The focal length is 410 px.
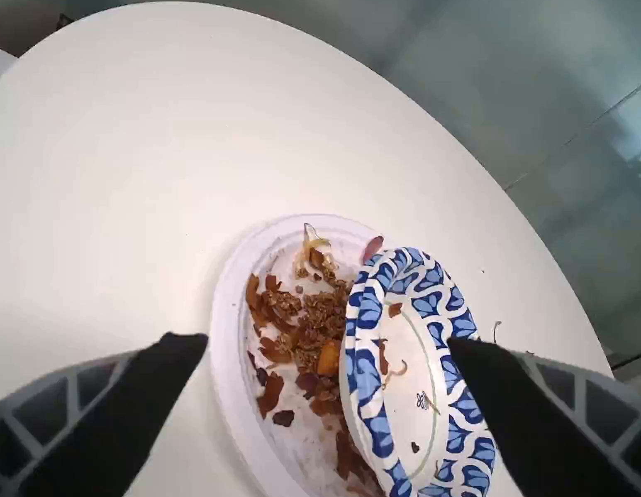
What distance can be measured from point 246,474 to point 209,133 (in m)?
0.27

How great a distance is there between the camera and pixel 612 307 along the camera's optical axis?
4.586 feet

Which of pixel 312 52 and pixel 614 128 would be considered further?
pixel 614 128

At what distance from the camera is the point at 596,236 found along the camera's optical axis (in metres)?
1.15

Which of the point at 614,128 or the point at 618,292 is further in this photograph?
the point at 618,292

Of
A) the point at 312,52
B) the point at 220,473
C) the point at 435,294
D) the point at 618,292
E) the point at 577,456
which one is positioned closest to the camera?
the point at 577,456

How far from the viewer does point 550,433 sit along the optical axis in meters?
0.07

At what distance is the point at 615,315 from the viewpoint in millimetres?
1432

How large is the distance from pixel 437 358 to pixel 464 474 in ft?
0.30

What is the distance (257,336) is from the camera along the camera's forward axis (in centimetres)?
26.2

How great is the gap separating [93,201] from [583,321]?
0.78 meters

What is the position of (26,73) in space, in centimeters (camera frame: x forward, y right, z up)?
(26.2, -21.5, 12.6)

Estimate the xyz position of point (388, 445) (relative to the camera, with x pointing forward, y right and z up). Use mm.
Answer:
(191, 33, -96)

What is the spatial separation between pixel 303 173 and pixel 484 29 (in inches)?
24.61

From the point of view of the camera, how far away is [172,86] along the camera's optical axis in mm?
355

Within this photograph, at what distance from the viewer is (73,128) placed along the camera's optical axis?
0.27 meters

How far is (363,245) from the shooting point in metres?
0.36

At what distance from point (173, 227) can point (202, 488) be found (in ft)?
0.53

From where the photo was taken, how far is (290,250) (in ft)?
1.02

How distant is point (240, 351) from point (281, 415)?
0.156ft

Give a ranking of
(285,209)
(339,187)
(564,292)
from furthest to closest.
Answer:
(564,292) → (339,187) → (285,209)

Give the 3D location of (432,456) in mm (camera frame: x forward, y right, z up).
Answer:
(284, 82, -152)
